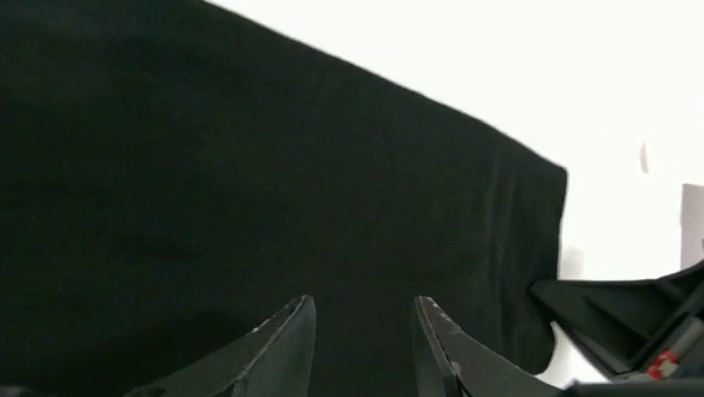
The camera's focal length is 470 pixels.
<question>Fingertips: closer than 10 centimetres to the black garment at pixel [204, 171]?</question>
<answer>yes</answer>
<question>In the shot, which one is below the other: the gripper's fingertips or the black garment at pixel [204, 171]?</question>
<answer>the gripper's fingertips</answer>
